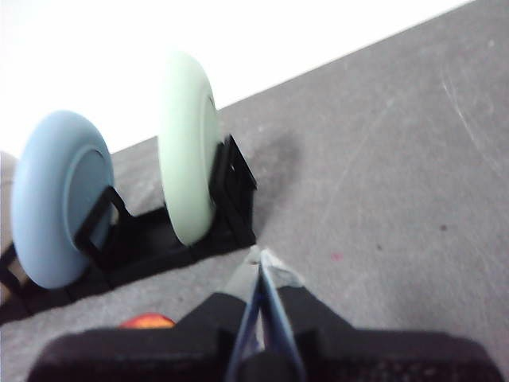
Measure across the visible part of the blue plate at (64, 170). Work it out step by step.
Physical size ≈ 18.1 cm
Edge pixels: (32, 279), (83, 117)
Size in pixels = √((83 - 32)² + (279 - 117)²) = 170 px
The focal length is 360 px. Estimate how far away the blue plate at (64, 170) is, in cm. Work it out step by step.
Depth = focal length · physical size / size in pixels = 360 · 18.1 / 170 = 38.3 cm
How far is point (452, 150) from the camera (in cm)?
36.9
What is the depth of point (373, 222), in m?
0.34
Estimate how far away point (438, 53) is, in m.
0.56
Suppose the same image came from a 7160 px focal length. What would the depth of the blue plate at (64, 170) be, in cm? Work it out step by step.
Depth = focal length · physical size / size in pixels = 7160 · 18.1 / 170 = 762.3 cm
